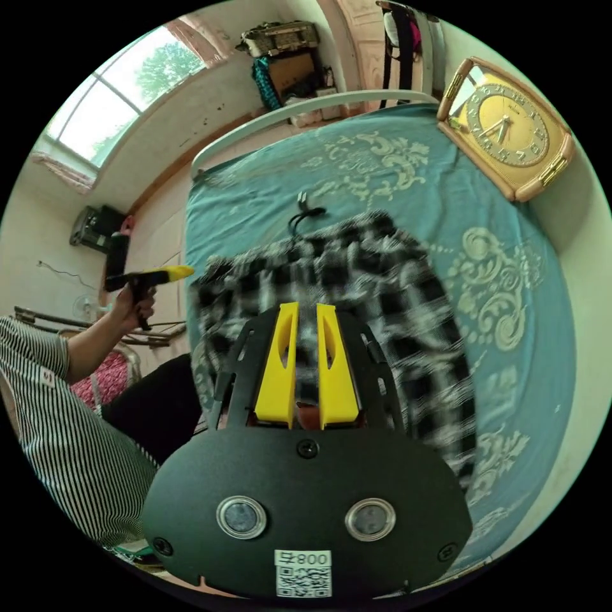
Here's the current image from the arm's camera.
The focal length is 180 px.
camera to the point at [169, 244] distance pls

about 130.8 centimetres

Work out how far the point at [243, 163] is from the camera's viewpoint.

about 38.1 centimetres

the camera and the point at [177, 210] less than 300 centimetres apart? True or false?

true

If I'm looking through this camera, how far away is the point at [421, 230]?

about 24.7 centimetres

Estimate the real-world distance between the point at [421, 230] and the point at [177, 210].

about 213.4 centimetres

From where the camera stands, is the point at [458, 224] or the point at [198, 196] closer?

the point at [458, 224]

Depth of the point at [240, 220] from the viewer?

about 34.2 centimetres

